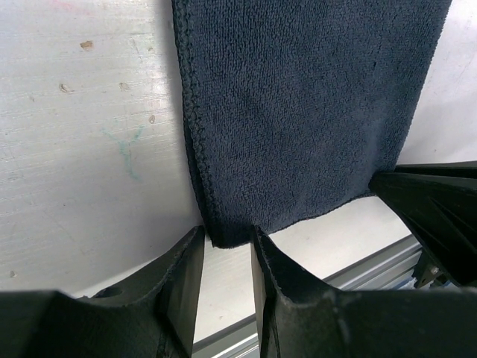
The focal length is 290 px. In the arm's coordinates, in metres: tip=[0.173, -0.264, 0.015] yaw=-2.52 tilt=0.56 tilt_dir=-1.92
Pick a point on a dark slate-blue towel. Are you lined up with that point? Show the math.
Dark slate-blue towel: pixel (302, 89)
Spot straight below the gripper: (225, 227)
Gap right in the image ~ 0.042 m
Gap up in the image ~ 0.065 m
Image right, in the arm's axes = (cos(yaw), sin(yaw)) = (cos(-2.52), sin(-2.52)) = (-0.813, -0.582)
Image up, in the arm's axes = (-sin(yaw), cos(yaw)) = (0.582, -0.813)
Move = gap right * image right + gap up * image up = 0.042 * (-0.813, -0.582) + 0.065 * (0.582, -0.813) = (0.004, -0.077) m
Target = tip + move = (0.173, -0.264) + (0.004, -0.077) = (0.177, -0.341) m
Distance to move = sqrt(0.004**2 + (-0.077)**2) = 0.077 m
Lined up (within 0.02 m)? 0.077 >= 0.02, so no
